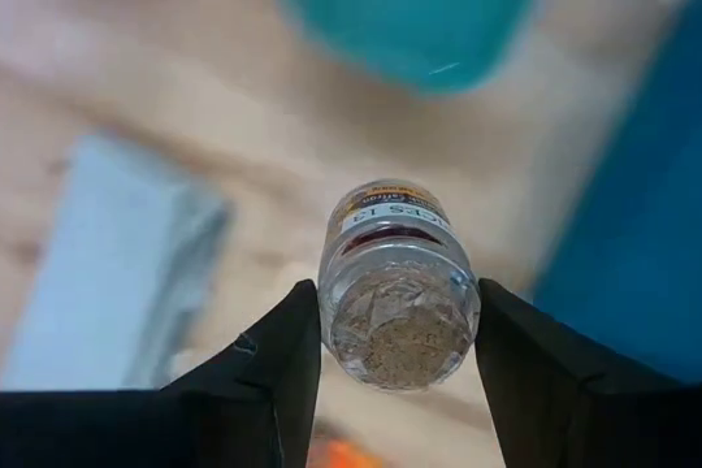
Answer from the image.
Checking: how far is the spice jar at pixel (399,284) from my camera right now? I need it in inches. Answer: The spice jar at pixel (399,284) sits about 3.6 inches away.
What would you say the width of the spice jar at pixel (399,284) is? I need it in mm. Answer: Close to 36 millimetres.
